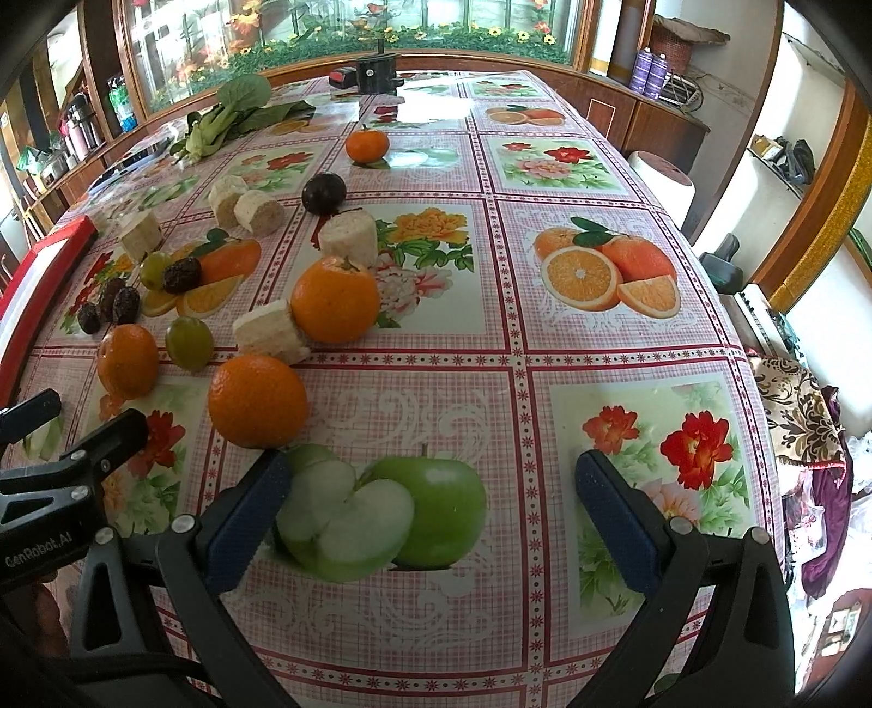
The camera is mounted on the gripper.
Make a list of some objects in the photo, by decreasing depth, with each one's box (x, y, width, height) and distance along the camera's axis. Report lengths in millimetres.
- white stool: [628, 151, 67, 78], 762 mm
- orange fruit: [489, 111, 38, 14], 279 mm
- orange fruit: [345, 126, 45, 38], 208 mm
- dark purple round fruit: [301, 173, 46, 43], 173 mm
- orange fruit: [534, 227, 45, 33], 171 mm
- orange fruit: [198, 239, 63, 47], 168 mm
- orange fruit: [598, 235, 78, 47], 162 mm
- orange fruit: [541, 246, 81, 66], 155 mm
- orange fruit: [141, 290, 36, 28], 151 mm
- orange fruit: [176, 276, 69, 43], 151 mm
- orange fruit: [617, 275, 64, 44], 147 mm
- green grape: [140, 252, 32, 38], 144 mm
- green grape: [165, 316, 49, 56], 116 mm
- orange fruit: [290, 257, 91, 87], 116 mm
- orange fruit: [208, 355, 100, 94], 92 mm

